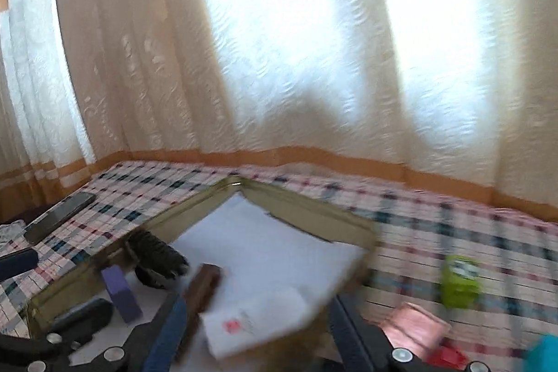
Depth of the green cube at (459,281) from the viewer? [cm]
approximately 19.1 centimeters
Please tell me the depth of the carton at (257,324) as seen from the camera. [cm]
approximately 19.0 centimeters
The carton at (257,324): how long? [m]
approximately 0.077 meters
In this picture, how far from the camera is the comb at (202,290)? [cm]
approximately 22.6 centimeters
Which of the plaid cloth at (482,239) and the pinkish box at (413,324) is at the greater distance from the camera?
the plaid cloth
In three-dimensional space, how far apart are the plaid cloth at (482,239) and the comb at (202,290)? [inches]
approximately 12.8 inches
